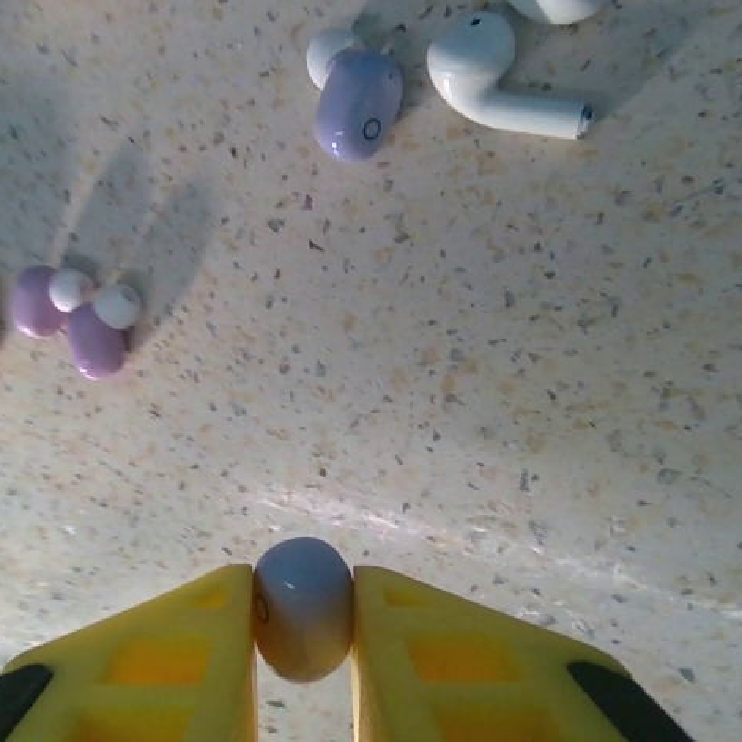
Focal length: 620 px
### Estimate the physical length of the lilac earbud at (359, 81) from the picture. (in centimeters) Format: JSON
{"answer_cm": 2.5}

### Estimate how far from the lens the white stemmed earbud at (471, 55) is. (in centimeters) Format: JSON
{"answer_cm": 11.0}

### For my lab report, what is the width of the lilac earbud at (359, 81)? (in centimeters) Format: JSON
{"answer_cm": 1.6}

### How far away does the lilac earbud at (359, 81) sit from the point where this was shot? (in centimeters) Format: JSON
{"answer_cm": 11.8}

